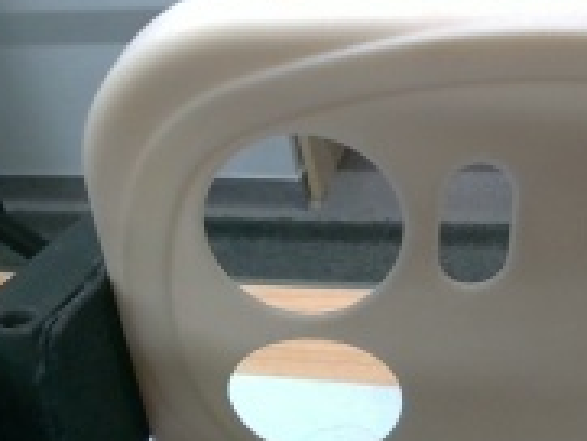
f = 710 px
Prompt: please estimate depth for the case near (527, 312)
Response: The camera is 69 mm from the case near (527, 312).

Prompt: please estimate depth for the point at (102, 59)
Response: The camera is 1613 mm from the point at (102, 59).

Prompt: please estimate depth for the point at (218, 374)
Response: The camera is 80 mm from the point at (218, 374).

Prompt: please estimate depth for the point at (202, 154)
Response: The camera is 68 mm from the point at (202, 154).

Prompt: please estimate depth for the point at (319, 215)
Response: The camera is 1656 mm from the point at (319, 215).

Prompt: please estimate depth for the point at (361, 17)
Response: The camera is 61 mm from the point at (361, 17).

